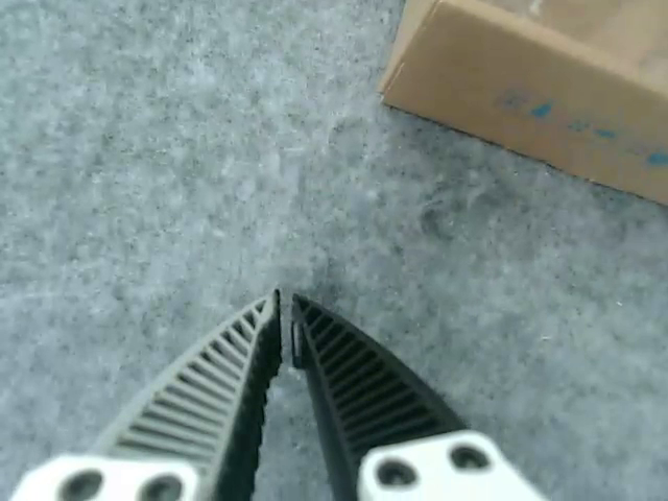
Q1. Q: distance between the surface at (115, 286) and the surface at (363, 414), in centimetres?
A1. 8.5 cm.

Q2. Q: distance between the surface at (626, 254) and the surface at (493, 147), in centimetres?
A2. 5.8 cm.

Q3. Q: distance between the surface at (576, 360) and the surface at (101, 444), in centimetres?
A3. 13.7 cm.

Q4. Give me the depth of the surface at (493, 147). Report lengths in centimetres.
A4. 16.0 cm.

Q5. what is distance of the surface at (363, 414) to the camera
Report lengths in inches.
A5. 3.5 in.

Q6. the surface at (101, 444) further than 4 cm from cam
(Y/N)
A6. Y.

